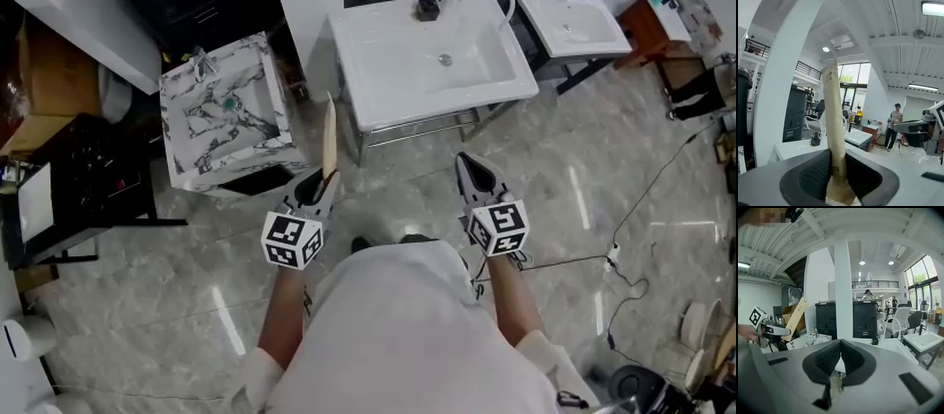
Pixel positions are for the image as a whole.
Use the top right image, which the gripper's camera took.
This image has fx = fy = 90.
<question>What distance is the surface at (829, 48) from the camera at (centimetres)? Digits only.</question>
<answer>563</answer>
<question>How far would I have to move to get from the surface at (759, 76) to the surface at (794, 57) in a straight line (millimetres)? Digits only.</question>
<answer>5170</answer>
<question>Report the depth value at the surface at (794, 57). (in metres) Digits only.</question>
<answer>0.59</answer>
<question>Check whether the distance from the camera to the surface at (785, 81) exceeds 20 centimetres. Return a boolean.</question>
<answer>True</answer>
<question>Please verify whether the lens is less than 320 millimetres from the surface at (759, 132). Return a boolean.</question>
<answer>False</answer>
